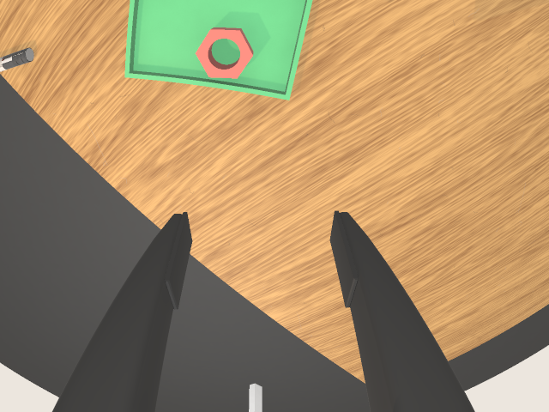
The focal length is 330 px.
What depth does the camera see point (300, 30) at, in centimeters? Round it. 23 cm
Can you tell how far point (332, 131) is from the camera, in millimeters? 297 mm
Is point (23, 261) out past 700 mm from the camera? Yep
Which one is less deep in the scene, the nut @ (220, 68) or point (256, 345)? The nut @ (220, 68)
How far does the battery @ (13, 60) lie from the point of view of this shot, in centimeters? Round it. 22 cm
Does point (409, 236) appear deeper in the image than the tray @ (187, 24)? Yep
